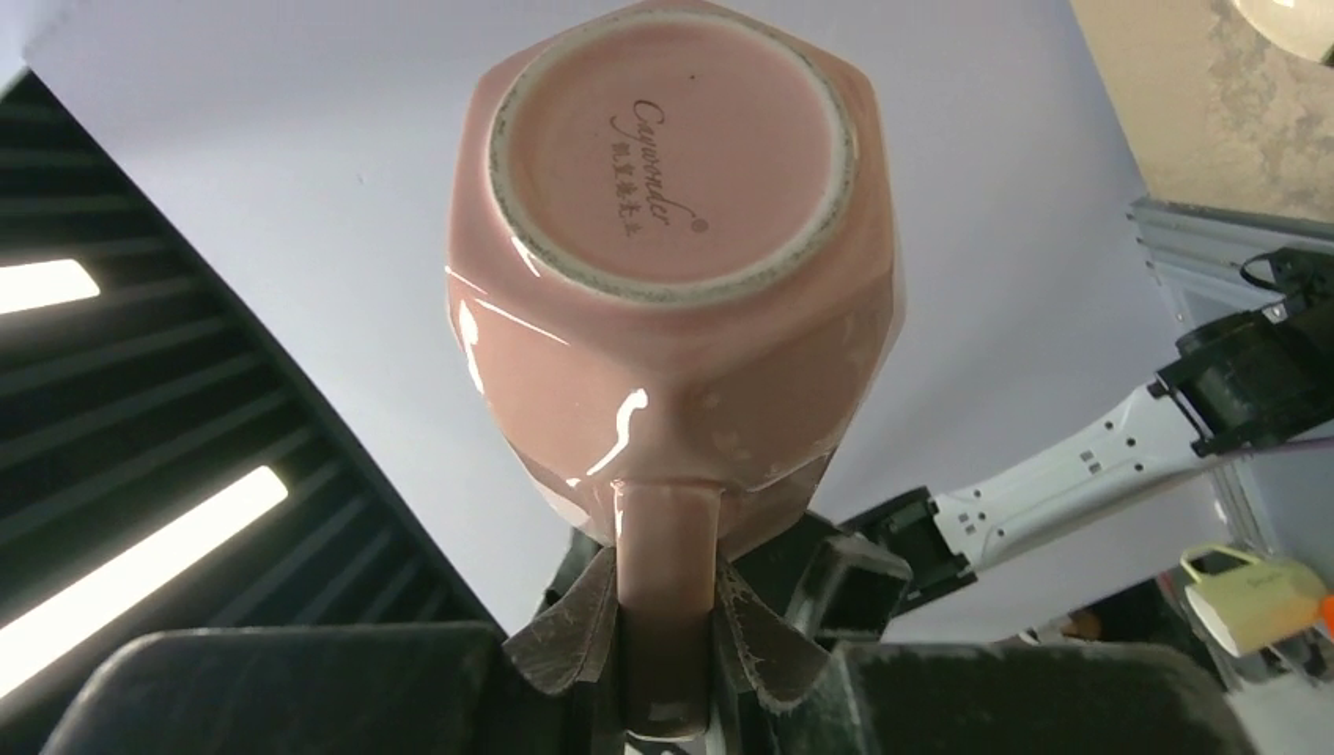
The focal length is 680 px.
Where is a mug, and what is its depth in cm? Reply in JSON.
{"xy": [674, 276], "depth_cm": 9.0}
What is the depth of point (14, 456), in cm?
141.1
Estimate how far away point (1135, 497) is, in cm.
50.9
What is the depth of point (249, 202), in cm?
77.9
